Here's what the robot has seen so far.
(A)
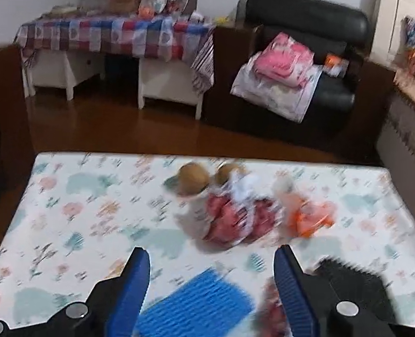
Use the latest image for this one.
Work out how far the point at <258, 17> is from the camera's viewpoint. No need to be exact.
Roughly 1.7 meters

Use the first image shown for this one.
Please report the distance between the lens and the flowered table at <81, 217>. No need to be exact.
Roughly 0.3 meters

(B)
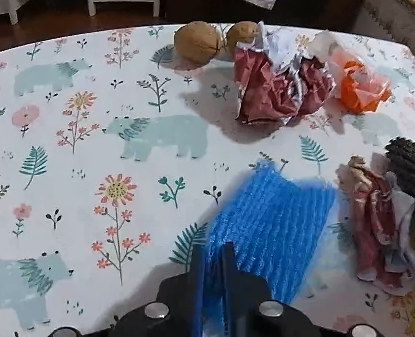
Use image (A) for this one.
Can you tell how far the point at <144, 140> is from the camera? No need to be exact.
Roughly 1.4 meters

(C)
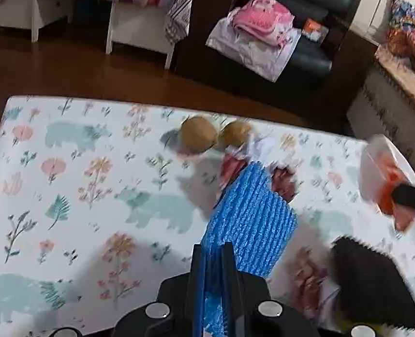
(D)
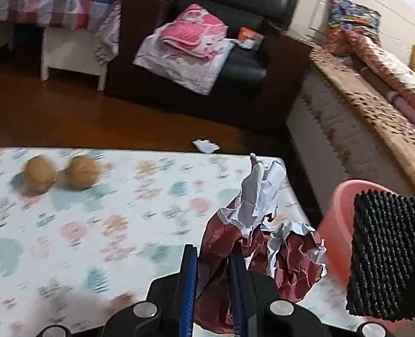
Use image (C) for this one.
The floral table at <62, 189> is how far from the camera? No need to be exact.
Roughly 0.2 meters

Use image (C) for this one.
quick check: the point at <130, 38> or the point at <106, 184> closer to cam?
The point at <106, 184>

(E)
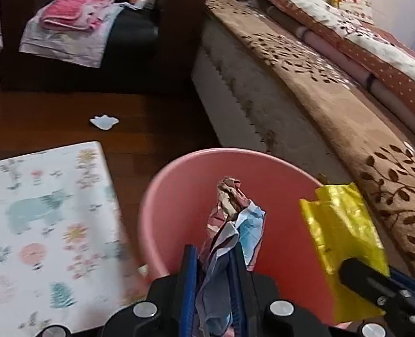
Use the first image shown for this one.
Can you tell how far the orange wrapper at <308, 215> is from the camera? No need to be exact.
Roughly 0.3 meters

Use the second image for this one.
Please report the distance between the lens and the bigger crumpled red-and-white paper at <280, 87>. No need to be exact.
Roughly 0.2 meters

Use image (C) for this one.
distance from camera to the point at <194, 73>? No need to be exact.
Roughly 1.5 meters

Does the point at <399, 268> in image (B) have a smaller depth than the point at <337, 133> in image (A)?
Yes

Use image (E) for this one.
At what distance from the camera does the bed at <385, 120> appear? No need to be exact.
Roughly 0.6 meters

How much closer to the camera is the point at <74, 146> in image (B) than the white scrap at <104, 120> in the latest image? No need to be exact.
1.0 meters

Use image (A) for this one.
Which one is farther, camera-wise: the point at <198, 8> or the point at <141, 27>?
The point at <198, 8>

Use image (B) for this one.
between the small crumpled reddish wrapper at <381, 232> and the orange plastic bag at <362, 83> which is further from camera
The orange plastic bag

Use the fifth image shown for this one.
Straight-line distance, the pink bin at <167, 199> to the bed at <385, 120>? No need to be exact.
Roughly 0.6 meters

